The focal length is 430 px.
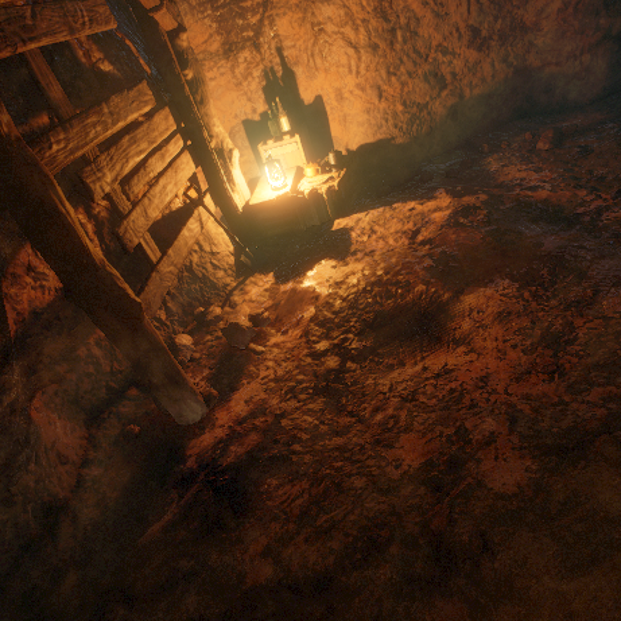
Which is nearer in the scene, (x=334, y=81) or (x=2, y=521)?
(x=2, y=521)

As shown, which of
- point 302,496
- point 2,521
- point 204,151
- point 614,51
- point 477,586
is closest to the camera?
point 477,586

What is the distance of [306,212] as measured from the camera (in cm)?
642

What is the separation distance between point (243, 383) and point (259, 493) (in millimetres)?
1419

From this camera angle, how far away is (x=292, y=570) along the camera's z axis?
8.00ft

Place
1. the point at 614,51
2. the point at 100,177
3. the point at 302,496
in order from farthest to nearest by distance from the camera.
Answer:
the point at 614,51, the point at 100,177, the point at 302,496

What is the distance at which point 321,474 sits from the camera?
9.74 feet

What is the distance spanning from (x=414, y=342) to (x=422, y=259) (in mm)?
1134

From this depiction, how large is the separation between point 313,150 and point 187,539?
19.9 ft

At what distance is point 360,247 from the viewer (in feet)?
17.5

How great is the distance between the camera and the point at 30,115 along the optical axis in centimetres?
387

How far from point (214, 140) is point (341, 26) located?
2.38 metres

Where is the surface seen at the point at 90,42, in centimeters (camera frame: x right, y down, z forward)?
(-218, -263, 462)

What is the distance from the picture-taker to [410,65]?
6565 millimetres

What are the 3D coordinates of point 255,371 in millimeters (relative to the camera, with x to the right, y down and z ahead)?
(-556, 629, 4328)

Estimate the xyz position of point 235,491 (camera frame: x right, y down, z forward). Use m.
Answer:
(-0.55, 1.33, 3.04)

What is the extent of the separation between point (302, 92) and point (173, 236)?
11.4ft

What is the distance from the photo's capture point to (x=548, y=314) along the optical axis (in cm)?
366

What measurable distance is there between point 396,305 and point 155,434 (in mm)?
2625

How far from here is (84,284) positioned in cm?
307

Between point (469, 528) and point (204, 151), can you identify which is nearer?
point (469, 528)

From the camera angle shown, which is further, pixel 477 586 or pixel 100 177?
pixel 100 177

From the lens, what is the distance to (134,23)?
5701 mm
